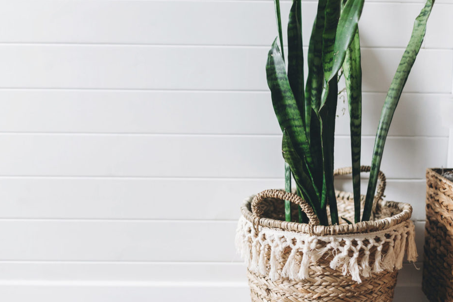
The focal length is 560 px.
**Question:** Before I go further, how long is the basket rim at x=332, y=228 in inches? Format: JSON
**Answer:** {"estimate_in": 11.7}

**Question:** Along the viewing direction, how far away is the woven basket handle at x=283, y=196 in inches? Format: JSON
**Answer:** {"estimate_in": 40.2}

